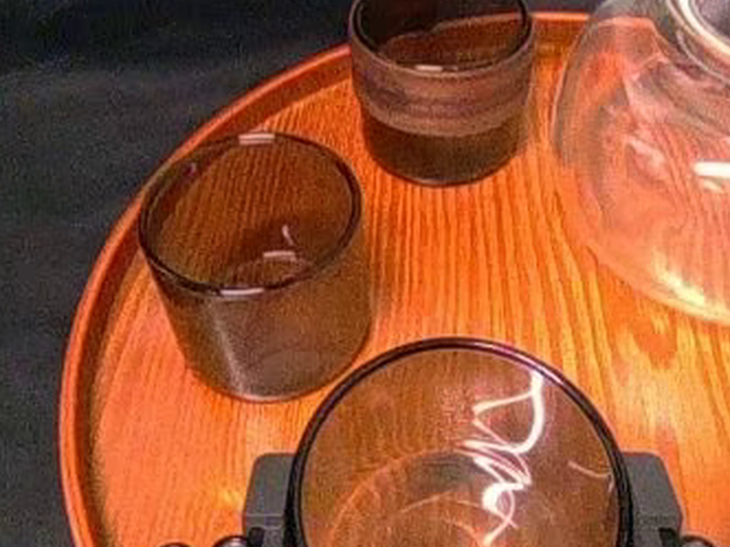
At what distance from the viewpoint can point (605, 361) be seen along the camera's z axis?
0.284m

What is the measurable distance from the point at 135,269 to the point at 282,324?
0.093m

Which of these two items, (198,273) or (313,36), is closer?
(198,273)

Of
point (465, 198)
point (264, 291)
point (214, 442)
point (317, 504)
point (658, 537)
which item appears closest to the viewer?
point (658, 537)

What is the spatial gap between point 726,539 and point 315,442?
0.134 meters

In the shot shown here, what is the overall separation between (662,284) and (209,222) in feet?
0.500

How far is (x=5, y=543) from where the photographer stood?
0.871 feet

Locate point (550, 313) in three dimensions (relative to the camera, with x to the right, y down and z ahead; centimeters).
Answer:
(6.5, 1.4, 29.9)

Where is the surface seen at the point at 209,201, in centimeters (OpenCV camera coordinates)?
(-5.1, -2.4, 29.1)

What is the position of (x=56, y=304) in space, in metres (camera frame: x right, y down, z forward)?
(-0.112, 0.011, 0.324)

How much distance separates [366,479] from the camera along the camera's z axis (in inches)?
8.07

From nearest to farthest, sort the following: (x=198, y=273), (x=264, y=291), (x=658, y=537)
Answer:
(x=658, y=537) < (x=264, y=291) < (x=198, y=273)

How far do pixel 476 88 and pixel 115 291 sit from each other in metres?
0.146

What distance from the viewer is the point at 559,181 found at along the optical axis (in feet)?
1.003

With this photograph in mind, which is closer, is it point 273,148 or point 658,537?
point 658,537

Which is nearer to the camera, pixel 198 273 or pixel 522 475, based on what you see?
pixel 522 475

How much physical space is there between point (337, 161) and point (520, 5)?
0.107m

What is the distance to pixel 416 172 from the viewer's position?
33.9cm

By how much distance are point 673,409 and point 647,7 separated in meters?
0.132

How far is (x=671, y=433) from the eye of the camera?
0.869 feet

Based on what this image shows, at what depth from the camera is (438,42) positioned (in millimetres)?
360

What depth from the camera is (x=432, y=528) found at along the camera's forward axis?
0.695 ft

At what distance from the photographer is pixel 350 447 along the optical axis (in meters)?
0.193
